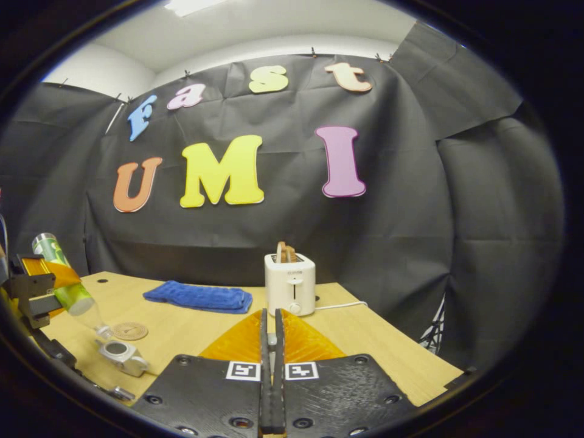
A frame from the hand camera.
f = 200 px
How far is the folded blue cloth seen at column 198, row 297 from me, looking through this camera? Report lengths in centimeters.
Close to 52.9 centimeters.
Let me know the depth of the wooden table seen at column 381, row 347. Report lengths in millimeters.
277 millimeters or so.
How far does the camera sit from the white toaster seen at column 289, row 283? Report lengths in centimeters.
The camera is 44.8 centimeters from the white toaster seen at column 289, row 283.
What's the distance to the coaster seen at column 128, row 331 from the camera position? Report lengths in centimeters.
Around 26.1 centimeters.
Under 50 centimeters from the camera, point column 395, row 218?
No
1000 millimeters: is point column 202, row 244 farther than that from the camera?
No
